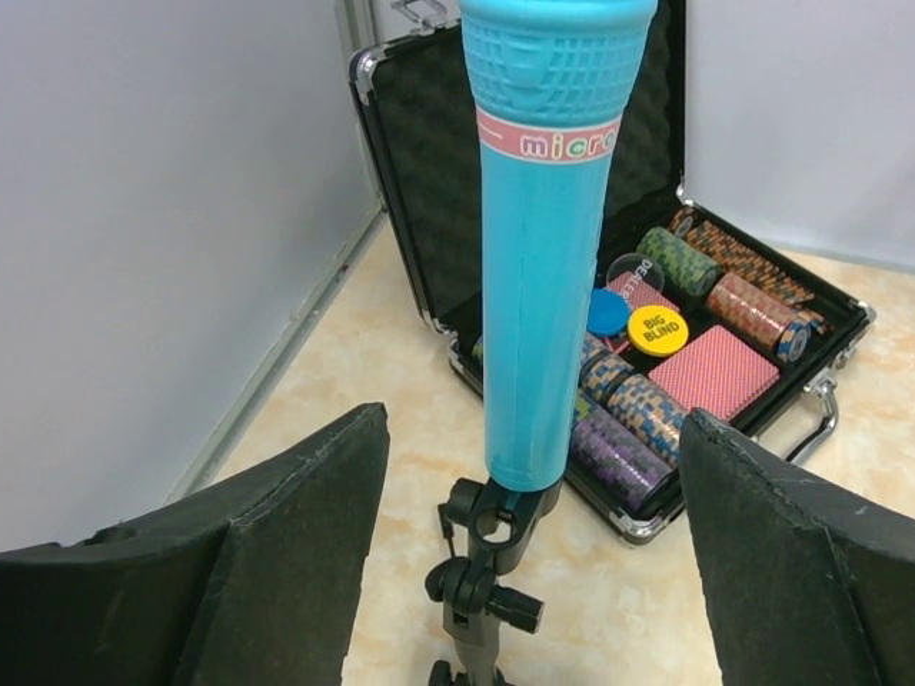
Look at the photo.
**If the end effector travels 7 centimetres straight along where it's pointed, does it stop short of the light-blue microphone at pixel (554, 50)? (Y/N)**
N

